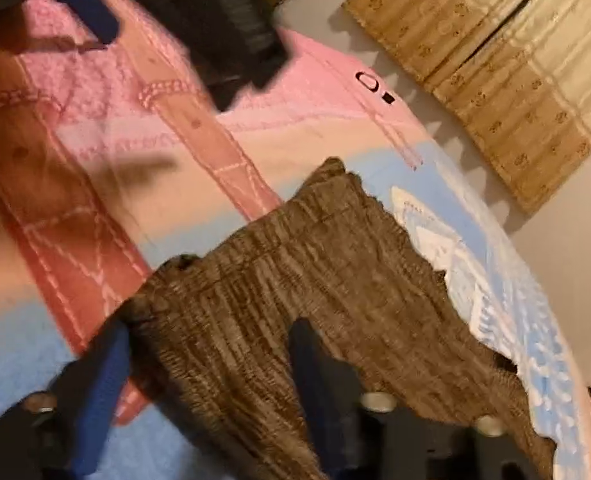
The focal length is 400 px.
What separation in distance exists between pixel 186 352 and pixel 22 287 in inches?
2.15

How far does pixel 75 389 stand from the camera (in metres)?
0.070

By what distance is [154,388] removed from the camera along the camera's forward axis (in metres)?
0.107

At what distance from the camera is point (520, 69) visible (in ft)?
5.486

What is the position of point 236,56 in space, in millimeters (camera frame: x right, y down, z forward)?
(-14, -50, 98)

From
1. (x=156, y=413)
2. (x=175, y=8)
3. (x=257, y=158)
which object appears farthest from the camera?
(x=257, y=158)

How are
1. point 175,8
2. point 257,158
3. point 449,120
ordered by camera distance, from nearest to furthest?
point 175,8, point 257,158, point 449,120

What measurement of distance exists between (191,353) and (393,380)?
4.52 inches

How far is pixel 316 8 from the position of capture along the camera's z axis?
6.743ft

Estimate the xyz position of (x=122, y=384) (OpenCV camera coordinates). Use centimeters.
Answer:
(-4.4, 3.9, 9.2)

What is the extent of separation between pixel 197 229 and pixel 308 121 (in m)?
0.221

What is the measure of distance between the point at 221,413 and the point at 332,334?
7.3cm

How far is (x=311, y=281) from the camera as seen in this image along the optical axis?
0.598 ft

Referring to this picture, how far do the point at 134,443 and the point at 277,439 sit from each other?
0.152 ft

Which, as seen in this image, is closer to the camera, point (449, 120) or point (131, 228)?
point (131, 228)

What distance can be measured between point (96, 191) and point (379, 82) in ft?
3.592

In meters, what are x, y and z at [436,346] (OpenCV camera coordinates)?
(0.096, 0.069, 0.244)

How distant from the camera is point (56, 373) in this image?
3.47 inches

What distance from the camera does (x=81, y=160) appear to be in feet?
0.447

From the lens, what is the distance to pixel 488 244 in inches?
29.04

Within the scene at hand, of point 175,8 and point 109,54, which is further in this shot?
point 109,54

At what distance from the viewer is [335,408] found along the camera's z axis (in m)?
0.078
